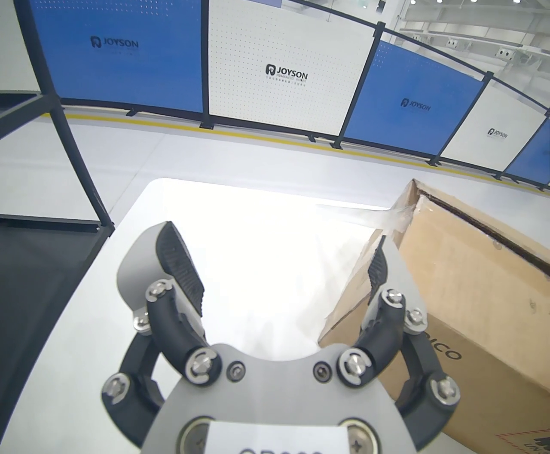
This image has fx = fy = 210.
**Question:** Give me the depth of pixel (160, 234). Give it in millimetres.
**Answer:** 100 mm

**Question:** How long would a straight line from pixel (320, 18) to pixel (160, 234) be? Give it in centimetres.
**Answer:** 237.2 cm

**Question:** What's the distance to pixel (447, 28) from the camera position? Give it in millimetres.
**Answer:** 2320 mm

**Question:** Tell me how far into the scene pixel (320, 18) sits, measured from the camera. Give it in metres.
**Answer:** 1.625 m

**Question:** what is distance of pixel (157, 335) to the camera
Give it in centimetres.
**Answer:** 7.3 cm

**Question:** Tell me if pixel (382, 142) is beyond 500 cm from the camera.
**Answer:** no

